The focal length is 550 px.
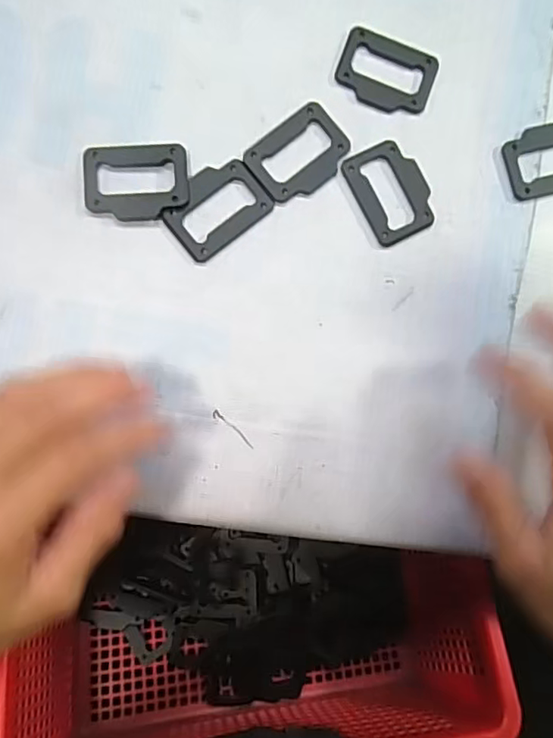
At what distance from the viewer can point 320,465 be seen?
281 mm

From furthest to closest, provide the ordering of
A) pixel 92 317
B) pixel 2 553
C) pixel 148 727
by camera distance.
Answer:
pixel 148 727 > pixel 92 317 > pixel 2 553

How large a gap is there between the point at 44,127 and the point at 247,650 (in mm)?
368

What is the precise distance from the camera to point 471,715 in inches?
13.22

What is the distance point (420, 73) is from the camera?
0.978ft

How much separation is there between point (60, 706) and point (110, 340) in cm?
27.2

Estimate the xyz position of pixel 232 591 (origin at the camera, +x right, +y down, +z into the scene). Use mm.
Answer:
(-33, 166, 411)

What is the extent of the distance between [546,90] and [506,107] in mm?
27

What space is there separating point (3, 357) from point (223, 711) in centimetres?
28.9

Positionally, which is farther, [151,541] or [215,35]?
[151,541]

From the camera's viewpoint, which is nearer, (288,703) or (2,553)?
(2,553)

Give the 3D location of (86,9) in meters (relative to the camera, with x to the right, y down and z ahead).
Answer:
(-0.099, -0.187, 0.287)

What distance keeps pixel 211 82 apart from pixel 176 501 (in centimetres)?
21.7

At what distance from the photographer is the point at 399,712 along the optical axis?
36.3 centimetres

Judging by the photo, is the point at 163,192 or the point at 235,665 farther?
the point at 235,665

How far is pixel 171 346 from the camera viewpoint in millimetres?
276

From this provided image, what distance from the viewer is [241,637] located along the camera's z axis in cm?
40.9

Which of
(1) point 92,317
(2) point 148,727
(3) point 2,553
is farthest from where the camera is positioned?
(2) point 148,727

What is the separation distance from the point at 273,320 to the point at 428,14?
18.7cm

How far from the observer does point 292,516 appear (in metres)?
0.278

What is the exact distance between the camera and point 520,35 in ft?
1.001

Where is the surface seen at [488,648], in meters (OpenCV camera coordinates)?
(0.132, 0.174, 0.343)

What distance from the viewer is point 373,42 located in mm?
296
